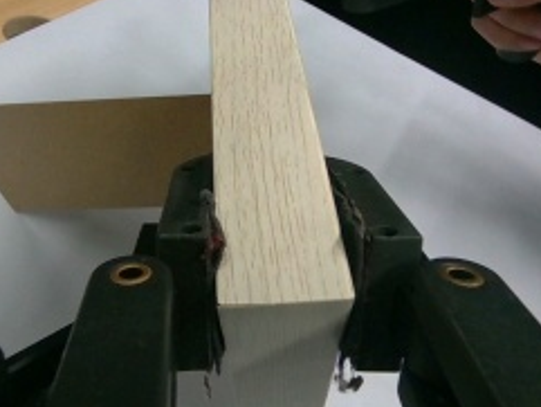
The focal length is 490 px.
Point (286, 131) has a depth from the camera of 9.8cm.
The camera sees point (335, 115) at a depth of 42.8cm.
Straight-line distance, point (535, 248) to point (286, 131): 37.5cm.
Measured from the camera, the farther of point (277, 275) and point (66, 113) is point (66, 113).
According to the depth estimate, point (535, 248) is 40.8cm from the camera.
